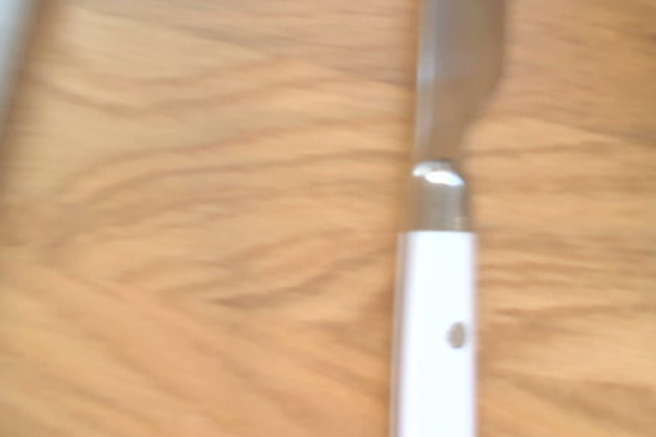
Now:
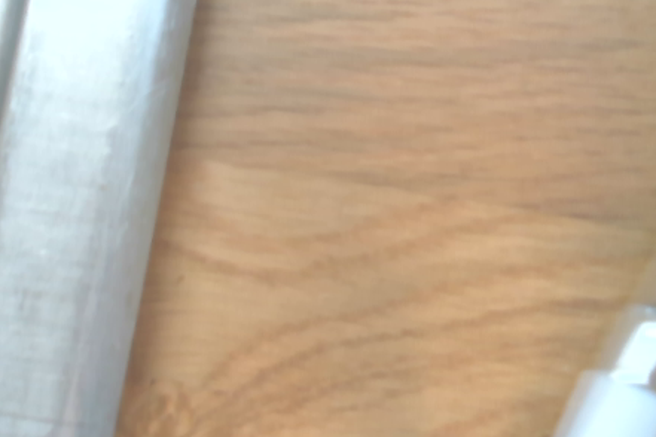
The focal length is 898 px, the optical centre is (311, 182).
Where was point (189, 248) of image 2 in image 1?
[46, 80]
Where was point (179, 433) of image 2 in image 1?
[21, 235]
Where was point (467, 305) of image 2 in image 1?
[285, 149]
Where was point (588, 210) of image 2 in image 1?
[395, 78]
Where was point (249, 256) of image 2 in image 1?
[100, 90]
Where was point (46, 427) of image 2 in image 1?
out of view
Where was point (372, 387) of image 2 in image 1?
[197, 210]
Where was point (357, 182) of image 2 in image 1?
[201, 36]
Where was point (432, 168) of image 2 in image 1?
[266, 30]
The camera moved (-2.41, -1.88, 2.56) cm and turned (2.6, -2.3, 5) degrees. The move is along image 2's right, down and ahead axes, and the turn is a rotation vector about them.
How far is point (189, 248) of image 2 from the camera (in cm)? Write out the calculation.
In image 1: (46, 80)
Lens distortion: small
Without the rotation = (46, 80) rotated by (-2.6, 2.3, -5) degrees = (80, 143)
Parallax in x = 80 − 189 = -109 px
Pixels from centre = 80 − 311 = -231 px
Depth = (focal length × move right − pixels from centre × move ahead) / parallax = (898 × (-2.41) − (-231) × 2.56) / (-109) = (-2164.18 − (-591.36)) / (-109) = -1572.82 / (-109) = 14.4 cm
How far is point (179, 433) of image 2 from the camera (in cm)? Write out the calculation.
In image 1: (21, 235)
Lens distortion: small
Without the rotation = (21, 235) rotated by (-2.6, 2.3, -5) degrees = (67, 298)
Parallax in y = 298 − 433 = -135 px
Pixels from centre = 298 − 182 = 116 px
Depth = (focal length × move down − pixels from centre × move ahead) / parallax = (898 × (-1.88) − 116 × 2.56) / (-135) = (-1688.24 − 296.96) / (-135) = -1985.2 / (-135) = 14.7 cm
